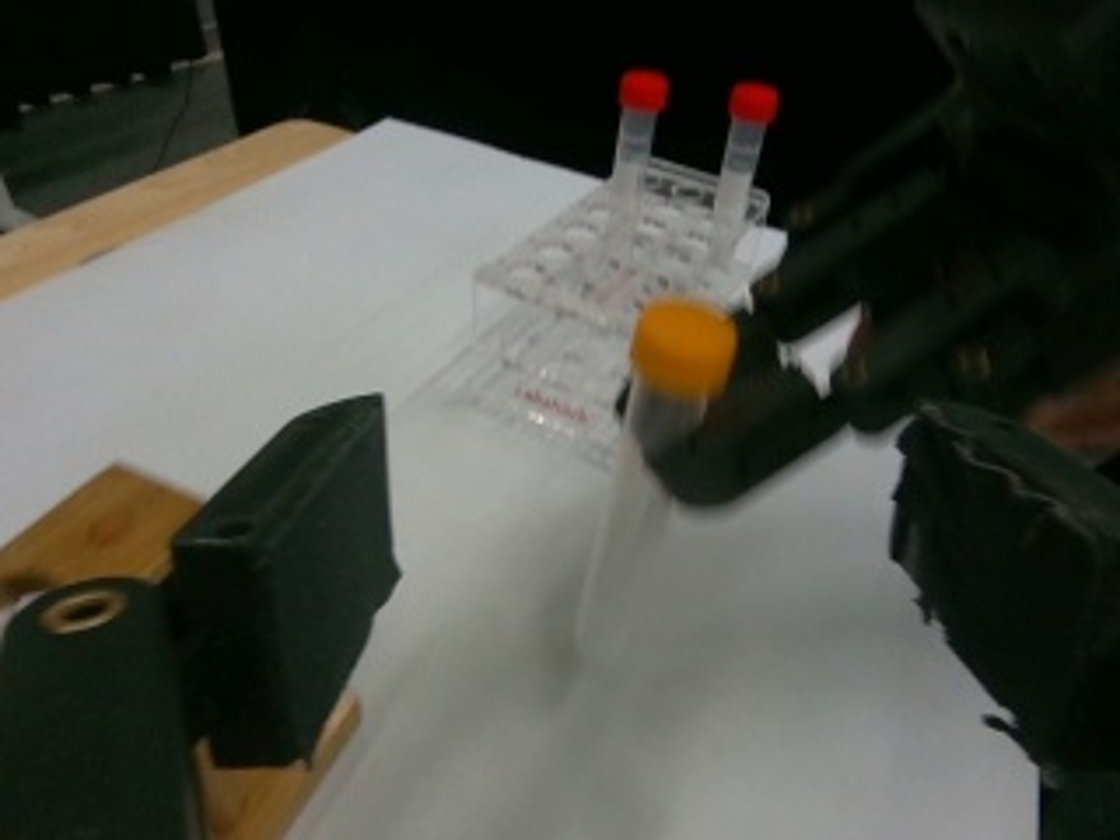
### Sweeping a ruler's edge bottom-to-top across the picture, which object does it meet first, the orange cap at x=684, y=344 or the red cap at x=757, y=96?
The orange cap.

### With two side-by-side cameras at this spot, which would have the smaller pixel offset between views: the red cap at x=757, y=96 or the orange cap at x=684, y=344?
The red cap.

